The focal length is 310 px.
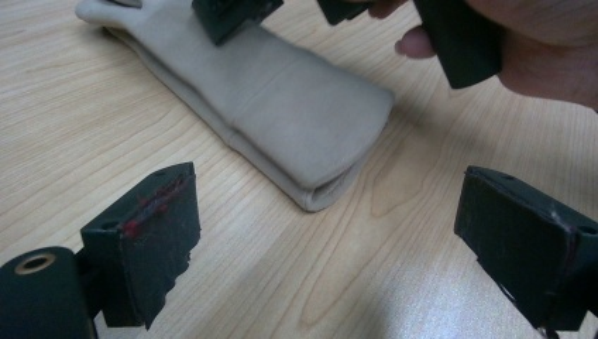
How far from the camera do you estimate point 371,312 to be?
114 millimetres

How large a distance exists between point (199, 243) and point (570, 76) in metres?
0.168

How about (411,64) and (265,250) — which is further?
(411,64)

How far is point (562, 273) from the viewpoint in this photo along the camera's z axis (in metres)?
0.061

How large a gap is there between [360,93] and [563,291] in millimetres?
111

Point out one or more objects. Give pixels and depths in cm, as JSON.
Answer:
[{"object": "cuff", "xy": [310, 134], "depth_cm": 14.3}]

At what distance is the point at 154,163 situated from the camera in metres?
0.153

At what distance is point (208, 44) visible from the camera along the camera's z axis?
172 millimetres

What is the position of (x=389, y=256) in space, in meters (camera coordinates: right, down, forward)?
(0.039, 0.037, 0.130)

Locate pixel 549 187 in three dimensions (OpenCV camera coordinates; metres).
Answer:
(0.137, 0.009, 0.167)

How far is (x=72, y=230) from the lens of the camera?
0.125 metres

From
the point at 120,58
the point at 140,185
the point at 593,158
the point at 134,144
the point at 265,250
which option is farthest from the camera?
the point at 120,58

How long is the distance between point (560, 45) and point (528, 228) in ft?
0.313

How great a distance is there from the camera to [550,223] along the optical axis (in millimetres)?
63

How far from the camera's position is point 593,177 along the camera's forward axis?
17.6 cm

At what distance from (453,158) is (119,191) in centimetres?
17.6

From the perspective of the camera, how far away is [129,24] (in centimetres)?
19.1

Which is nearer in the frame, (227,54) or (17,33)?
(227,54)
